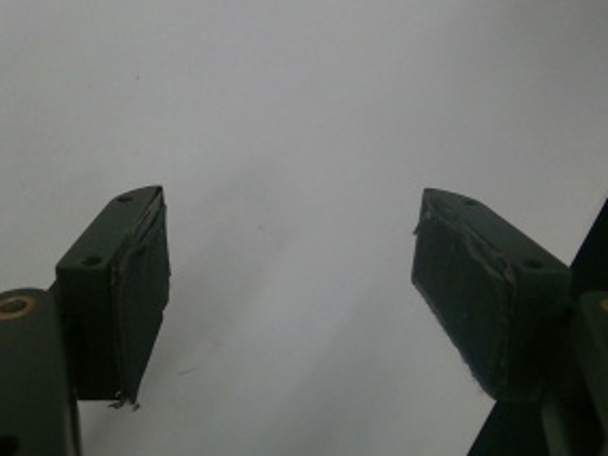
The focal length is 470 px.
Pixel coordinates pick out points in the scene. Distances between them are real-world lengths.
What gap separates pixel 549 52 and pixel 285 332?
0.636 ft

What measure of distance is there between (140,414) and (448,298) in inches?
3.44

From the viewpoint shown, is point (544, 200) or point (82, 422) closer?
point (82, 422)

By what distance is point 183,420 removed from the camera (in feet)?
0.421

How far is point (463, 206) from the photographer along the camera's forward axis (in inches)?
4.15

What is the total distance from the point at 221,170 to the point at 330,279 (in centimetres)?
5.2

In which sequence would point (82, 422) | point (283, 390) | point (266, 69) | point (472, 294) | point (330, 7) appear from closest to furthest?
point (472, 294) < point (82, 422) < point (283, 390) < point (266, 69) < point (330, 7)

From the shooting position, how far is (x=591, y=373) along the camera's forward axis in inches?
2.70

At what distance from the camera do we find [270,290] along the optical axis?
14.9 centimetres

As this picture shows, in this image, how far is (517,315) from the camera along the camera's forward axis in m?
0.081

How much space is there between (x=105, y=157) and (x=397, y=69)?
0.123 m

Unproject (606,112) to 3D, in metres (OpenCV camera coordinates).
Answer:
(0.146, -0.056, 0.238)

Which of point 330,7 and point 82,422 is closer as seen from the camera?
point 82,422

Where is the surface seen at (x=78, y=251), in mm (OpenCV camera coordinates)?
(-37, 4, 74)

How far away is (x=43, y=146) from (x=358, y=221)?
10.7cm

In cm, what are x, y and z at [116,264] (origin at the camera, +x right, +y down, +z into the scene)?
(-3.0, 0.6, 7.3)

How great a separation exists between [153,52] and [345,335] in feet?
0.386

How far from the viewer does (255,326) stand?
0.473 feet

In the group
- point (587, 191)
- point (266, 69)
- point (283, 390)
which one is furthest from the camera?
point (587, 191)

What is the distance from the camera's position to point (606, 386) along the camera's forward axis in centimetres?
6.5

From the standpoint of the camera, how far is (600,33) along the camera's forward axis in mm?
256

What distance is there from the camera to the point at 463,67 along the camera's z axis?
212 millimetres
